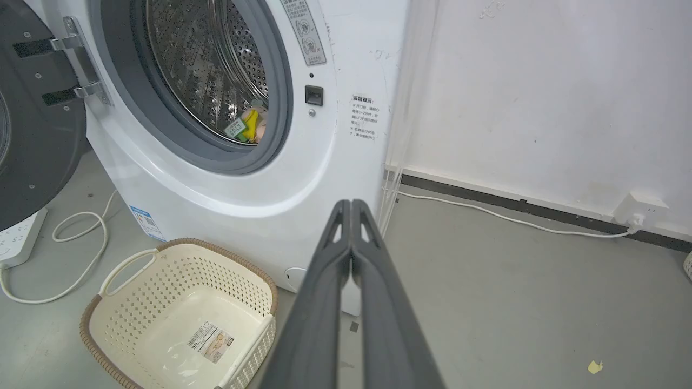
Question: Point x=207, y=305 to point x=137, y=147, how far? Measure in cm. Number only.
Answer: 37.1

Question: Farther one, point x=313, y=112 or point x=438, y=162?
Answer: point x=438, y=162

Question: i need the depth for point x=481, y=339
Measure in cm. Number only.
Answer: 56.5

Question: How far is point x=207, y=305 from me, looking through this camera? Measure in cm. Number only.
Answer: 60.0

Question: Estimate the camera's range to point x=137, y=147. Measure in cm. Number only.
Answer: 51.3

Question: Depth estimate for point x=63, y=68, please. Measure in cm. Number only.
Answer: 39.5

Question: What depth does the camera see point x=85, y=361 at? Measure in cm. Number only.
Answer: 51.0

